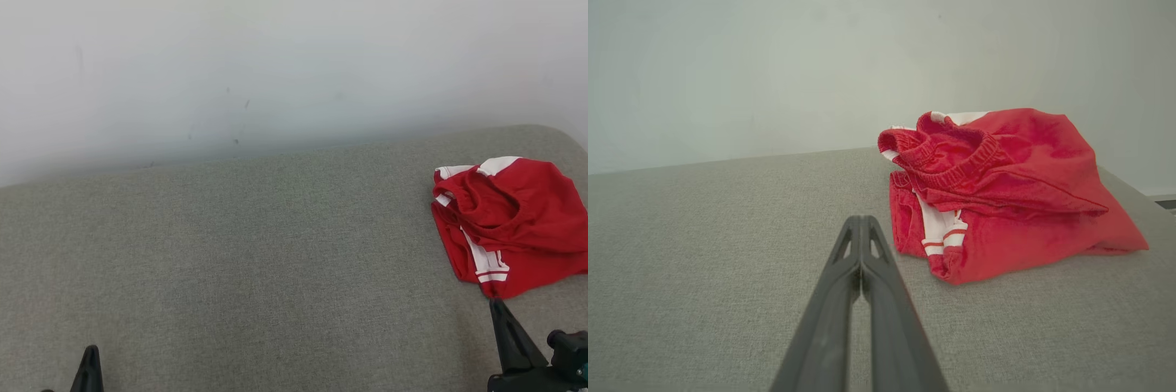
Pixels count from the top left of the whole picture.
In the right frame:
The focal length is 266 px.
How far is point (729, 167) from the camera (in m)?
0.412
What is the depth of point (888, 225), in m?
0.263
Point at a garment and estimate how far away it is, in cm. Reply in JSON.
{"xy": [1001, 191], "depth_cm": 22.4}
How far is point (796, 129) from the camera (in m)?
0.602
